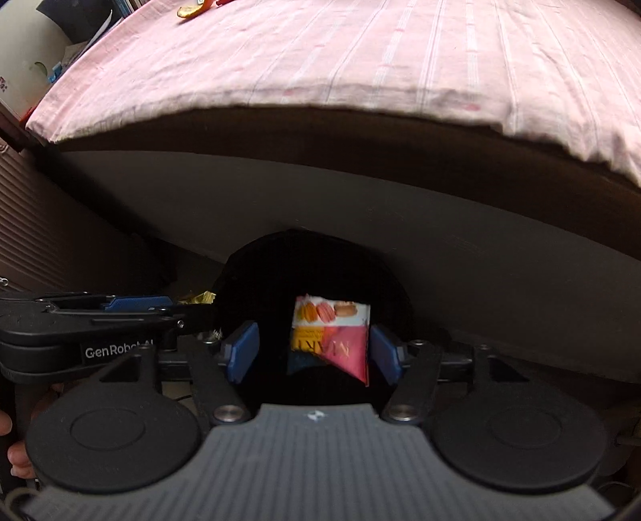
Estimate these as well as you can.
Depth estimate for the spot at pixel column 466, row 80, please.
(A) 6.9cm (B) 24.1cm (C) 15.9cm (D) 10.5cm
(D) 10.5cm
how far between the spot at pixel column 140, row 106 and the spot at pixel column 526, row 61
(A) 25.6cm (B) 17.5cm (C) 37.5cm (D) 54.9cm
(A) 25.6cm
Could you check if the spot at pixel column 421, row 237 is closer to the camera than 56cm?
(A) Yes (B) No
(A) Yes
